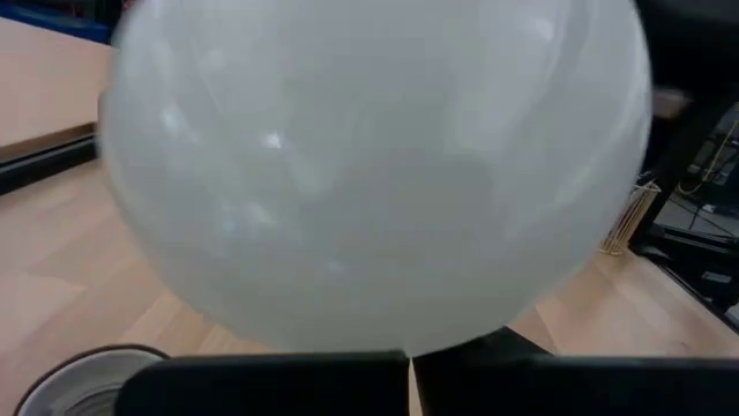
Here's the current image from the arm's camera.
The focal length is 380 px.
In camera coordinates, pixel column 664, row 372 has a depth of 4 cm.
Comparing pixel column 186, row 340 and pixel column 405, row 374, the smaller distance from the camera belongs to pixel column 405, row 374.
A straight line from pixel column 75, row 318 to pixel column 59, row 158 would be 21 cm long.
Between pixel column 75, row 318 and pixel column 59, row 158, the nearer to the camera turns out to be pixel column 75, row 318.
